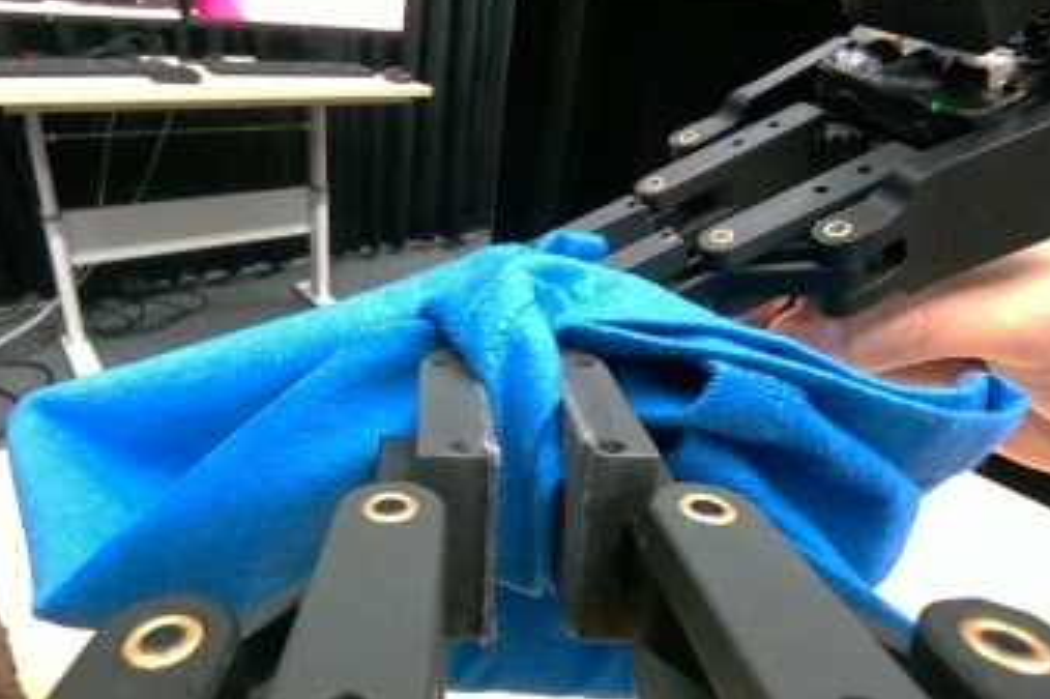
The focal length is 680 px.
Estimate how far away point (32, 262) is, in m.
2.021
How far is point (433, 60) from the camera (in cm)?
244.7
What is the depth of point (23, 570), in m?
0.330
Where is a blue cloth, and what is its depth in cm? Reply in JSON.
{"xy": [212, 526], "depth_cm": 10.4}
